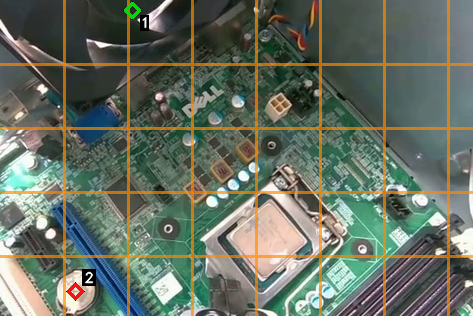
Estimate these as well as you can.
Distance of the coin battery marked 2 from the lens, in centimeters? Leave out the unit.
16.2

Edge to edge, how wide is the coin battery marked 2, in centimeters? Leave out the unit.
2.4

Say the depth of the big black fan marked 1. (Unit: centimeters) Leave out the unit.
10.5

